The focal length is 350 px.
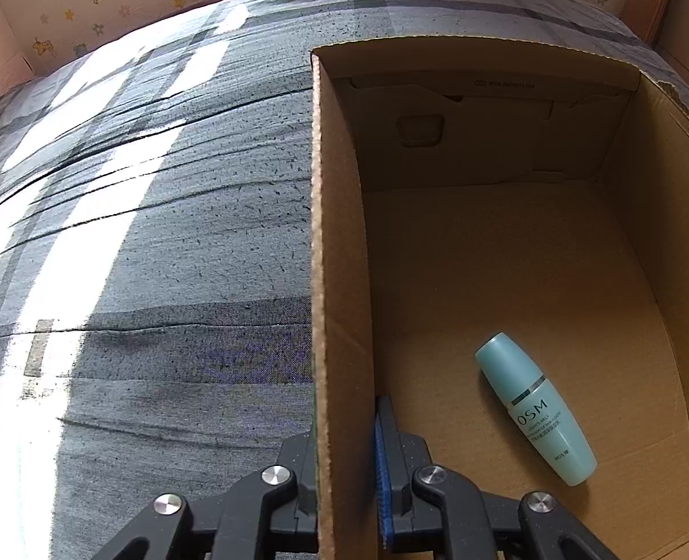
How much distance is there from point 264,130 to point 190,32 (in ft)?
1.543

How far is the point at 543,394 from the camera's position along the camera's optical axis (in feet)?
0.455

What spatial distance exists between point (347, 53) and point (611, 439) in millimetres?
256

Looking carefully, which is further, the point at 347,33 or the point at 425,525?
the point at 347,33

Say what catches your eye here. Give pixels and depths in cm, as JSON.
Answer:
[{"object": "cardboard box", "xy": [342, 287], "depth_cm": 10.0}]

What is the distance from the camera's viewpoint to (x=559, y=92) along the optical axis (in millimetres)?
171

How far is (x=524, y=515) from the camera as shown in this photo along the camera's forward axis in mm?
57

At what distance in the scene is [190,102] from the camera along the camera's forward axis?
14.63 inches

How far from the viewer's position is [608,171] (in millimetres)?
212

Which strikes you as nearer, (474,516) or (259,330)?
(474,516)

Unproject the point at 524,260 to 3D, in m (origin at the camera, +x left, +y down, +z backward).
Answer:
(-0.114, -0.014, -0.204)

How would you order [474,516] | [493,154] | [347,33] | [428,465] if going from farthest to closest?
[347,33] > [493,154] > [428,465] > [474,516]

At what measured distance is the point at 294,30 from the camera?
17.65 inches

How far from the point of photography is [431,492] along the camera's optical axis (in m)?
0.069

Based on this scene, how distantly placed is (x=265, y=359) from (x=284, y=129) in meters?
0.214

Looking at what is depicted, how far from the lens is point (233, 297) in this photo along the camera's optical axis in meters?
0.215

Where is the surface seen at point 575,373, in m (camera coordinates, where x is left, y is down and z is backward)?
(-0.130, 0.049, -0.164)

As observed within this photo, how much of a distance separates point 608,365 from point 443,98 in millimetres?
186
